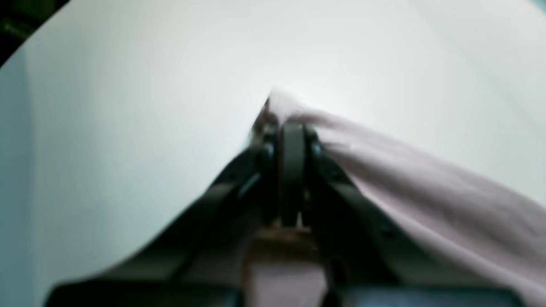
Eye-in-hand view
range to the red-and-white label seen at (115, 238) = Red-and-white label not visible
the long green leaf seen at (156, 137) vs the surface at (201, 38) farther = Not in frame
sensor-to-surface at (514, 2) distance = 13 in
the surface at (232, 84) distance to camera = 9 in
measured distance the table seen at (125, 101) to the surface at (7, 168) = 3 in
